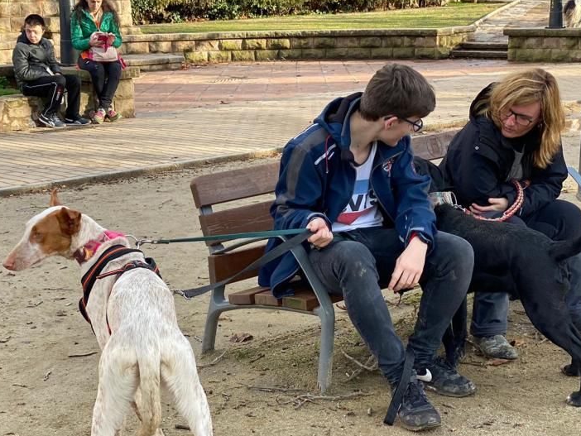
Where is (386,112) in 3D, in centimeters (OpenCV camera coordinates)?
(40, -43, 380)

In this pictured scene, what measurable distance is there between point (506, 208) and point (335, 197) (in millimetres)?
933

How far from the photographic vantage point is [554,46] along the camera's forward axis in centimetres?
1788

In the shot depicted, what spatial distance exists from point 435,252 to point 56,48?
49.0ft

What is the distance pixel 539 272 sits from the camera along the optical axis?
384cm

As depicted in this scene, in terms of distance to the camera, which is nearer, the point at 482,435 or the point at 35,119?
the point at 482,435

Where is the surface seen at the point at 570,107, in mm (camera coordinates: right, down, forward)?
(3622, -1434, 11962)

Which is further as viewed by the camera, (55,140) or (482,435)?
(55,140)

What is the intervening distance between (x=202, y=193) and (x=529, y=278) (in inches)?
61.5

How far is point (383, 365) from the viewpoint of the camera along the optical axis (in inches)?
148

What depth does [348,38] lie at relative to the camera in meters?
20.0

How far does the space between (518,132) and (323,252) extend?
1.18 m

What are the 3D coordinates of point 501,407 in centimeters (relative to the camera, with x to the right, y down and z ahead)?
(89, 80, 390)

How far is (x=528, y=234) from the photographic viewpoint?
3.95 m

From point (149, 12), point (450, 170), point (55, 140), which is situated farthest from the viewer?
point (149, 12)

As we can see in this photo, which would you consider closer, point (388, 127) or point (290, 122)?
point (388, 127)

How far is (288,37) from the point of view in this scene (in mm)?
20140

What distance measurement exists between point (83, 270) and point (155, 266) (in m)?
0.31

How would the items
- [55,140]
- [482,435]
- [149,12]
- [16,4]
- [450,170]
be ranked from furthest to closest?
[149,12] > [16,4] > [55,140] > [450,170] > [482,435]

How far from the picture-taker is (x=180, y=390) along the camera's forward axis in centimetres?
301

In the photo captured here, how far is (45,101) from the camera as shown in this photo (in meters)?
11.3

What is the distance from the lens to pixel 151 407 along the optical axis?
3004mm

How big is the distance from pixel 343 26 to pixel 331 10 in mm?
6150
